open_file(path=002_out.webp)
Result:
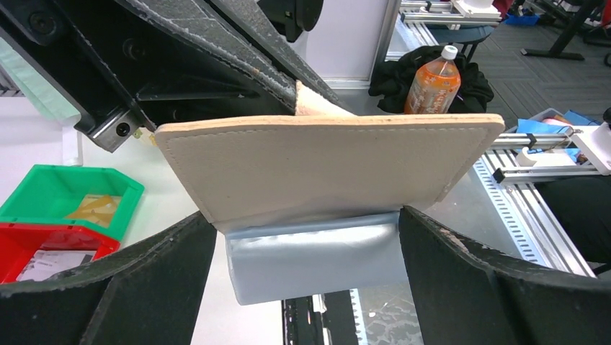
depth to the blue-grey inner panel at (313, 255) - 0.14 m.
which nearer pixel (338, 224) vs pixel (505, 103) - Pixel (338, 224).
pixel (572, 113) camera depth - 2.00 m.
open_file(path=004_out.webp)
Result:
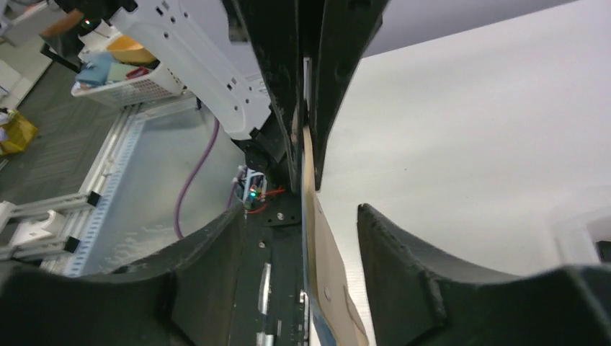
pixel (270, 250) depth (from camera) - 0.48 m.
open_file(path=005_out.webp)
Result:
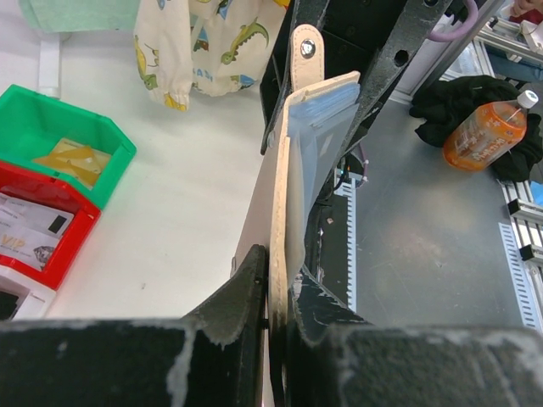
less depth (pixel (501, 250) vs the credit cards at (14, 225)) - The credit cards at (14, 225).
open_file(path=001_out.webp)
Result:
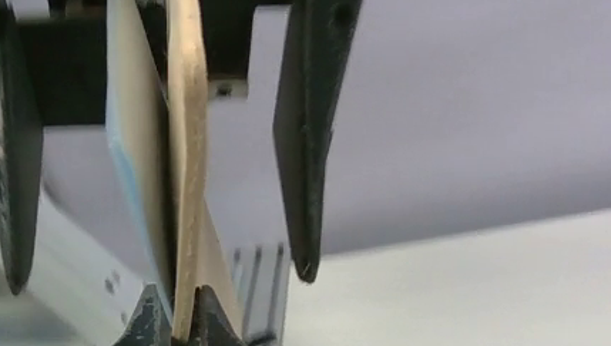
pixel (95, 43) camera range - 0.21 m.
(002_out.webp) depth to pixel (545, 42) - 3.15 m.
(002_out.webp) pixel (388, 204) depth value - 0.13 m.
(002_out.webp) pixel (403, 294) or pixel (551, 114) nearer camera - Pixel (403, 294).
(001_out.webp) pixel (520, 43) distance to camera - 0.66 m.
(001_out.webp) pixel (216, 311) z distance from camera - 0.12 m.
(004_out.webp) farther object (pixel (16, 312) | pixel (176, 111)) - Pixel (176, 111).
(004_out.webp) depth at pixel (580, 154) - 0.41 m.
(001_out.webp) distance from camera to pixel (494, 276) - 0.67 m.
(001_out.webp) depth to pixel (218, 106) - 0.71 m.
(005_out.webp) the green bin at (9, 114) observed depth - 0.52 m.
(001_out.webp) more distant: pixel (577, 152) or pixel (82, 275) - Pixel (577, 152).
